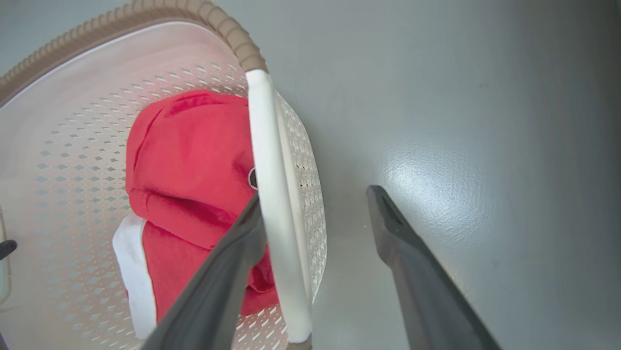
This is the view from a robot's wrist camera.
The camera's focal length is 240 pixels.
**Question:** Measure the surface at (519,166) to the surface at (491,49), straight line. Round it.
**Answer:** 0.09 meters

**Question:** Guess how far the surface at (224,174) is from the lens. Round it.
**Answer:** 0.17 meters

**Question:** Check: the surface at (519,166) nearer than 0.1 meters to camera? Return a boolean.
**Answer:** False

